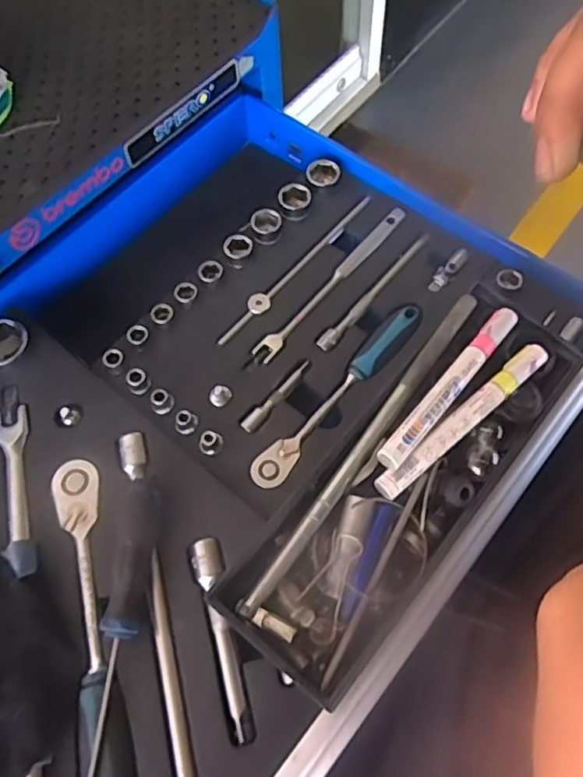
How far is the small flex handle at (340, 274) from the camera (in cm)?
51.9
